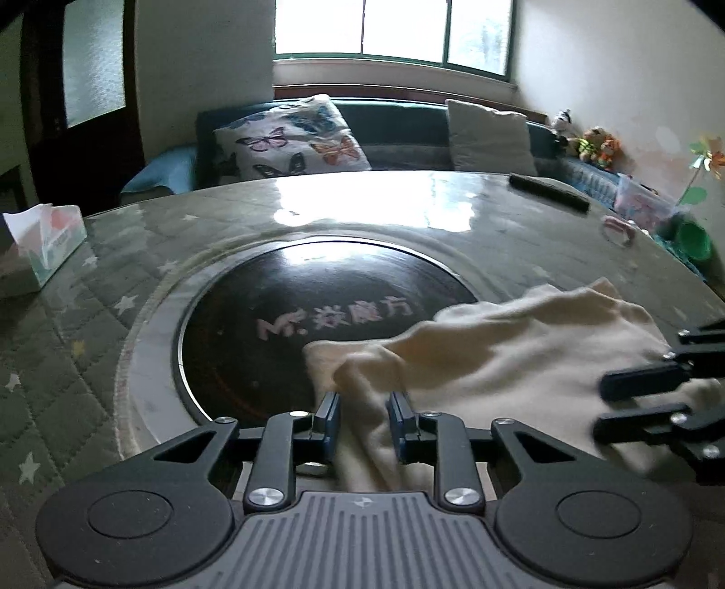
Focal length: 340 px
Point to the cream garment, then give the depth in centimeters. 520,357, 19.1 centimeters
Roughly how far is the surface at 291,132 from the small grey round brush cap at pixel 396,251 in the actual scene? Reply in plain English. The camera can't see the small grey round brush cap from here.
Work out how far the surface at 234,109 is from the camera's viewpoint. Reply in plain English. The surface at 234,109 lies at roughly 140.0 centimeters from the camera.
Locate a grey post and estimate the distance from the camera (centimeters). No grey post in view, so I can't say.
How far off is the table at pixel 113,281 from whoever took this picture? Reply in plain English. Seen from the camera, the table at pixel 113,281 lies at a depth of 26.5 centimeters.
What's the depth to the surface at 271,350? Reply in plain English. Relative to the camera, the surface at 271,350 sits at a depth of 21.8 centimeters.
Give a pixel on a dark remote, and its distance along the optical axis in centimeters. 548,193, 52.2 centimeters
